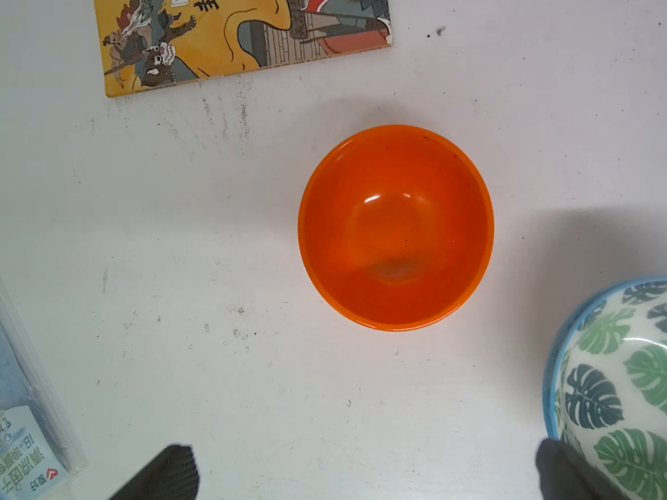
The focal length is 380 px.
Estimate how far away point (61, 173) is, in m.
0.303
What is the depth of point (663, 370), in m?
0.227
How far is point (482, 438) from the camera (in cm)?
25.2
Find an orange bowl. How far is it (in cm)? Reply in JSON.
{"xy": [394, 216], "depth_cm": 26.4}
